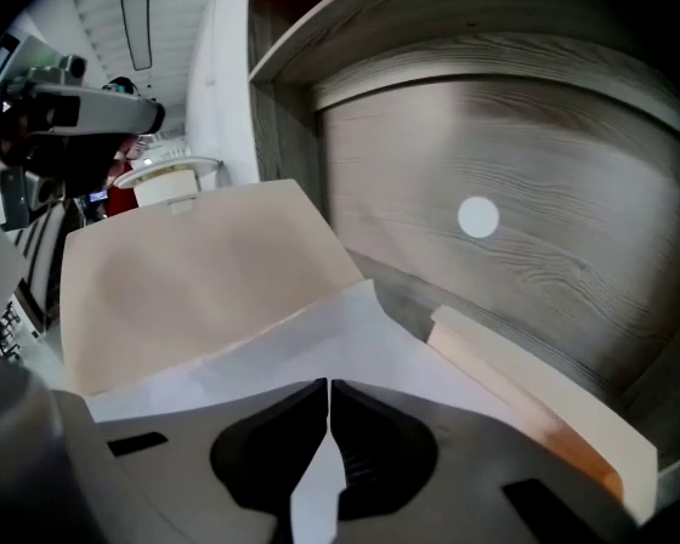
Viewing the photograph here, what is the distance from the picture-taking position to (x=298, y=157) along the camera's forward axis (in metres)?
0.338

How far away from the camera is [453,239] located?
0.233m

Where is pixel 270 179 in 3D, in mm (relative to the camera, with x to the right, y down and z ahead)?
(-130, -179, 319)

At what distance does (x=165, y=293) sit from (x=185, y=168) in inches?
34.88

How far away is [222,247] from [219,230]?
24mm

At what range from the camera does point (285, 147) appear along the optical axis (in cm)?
31.4

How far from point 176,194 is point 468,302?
111.2 centimetres

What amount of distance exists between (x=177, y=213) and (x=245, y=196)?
8.8 centimetres

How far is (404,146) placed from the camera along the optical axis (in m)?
0.231

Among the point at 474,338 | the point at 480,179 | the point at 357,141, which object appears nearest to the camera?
the point at 474,338

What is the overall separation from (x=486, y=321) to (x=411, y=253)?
0.151m

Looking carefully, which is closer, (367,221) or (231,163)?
(367,221)

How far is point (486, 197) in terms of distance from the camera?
0.599 ft

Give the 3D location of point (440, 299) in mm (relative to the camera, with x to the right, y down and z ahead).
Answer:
(151, 39, 258)

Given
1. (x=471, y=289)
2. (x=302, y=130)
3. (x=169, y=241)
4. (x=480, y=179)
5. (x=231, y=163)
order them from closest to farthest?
(x=169, y=241) < (x=480, y=179) < (x=471, y=289) < (x=302, y=130) < (x=231, y=163)

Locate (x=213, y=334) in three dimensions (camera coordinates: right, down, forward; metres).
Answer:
(-0.119, 0.057, 0.143)

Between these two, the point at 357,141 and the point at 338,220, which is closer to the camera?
the point at 357,141

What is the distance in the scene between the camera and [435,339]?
0.163m

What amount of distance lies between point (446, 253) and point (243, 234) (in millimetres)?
269

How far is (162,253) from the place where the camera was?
0.145 meters

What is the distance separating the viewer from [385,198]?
292 millimetres

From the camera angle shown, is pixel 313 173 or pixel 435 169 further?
pixel 313 173

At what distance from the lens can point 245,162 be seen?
71.3 centimetres
